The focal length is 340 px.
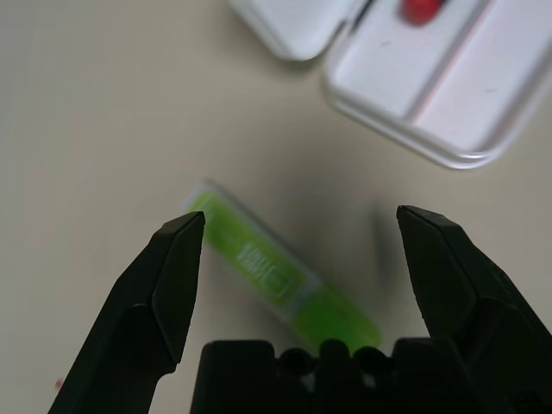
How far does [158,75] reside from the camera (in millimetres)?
175

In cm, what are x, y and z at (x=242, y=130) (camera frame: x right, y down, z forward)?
(-1.6, -3.7, 16.4)

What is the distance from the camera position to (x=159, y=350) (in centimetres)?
8.6

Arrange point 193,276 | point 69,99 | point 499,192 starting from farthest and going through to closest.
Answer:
point 69,99 → point 499,192 → point 193,276

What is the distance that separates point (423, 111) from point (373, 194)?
42mm

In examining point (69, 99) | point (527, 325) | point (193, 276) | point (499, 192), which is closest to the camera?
point (527, 325)

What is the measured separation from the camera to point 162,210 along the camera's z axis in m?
0.167

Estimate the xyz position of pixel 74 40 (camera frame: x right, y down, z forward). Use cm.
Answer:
(-11.1, -9.3, 18.7)

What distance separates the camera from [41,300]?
0.574ft

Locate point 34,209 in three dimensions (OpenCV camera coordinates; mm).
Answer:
(-129, 0, 181)

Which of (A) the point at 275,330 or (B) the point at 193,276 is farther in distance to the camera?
(A) the point at 275,330

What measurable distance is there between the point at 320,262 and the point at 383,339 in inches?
1.61

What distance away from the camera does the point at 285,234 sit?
155mm

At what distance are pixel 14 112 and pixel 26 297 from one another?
0.102 meters

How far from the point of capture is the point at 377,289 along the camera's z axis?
0.478ft

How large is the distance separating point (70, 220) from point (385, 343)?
16.5cm

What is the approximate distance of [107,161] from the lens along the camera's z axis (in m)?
0.175

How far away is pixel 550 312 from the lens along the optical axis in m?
0.132

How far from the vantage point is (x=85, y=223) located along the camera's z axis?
174mm

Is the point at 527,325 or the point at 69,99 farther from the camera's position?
the point at 69,99

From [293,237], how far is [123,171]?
93mm

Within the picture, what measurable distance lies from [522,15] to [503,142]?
0.189 feet
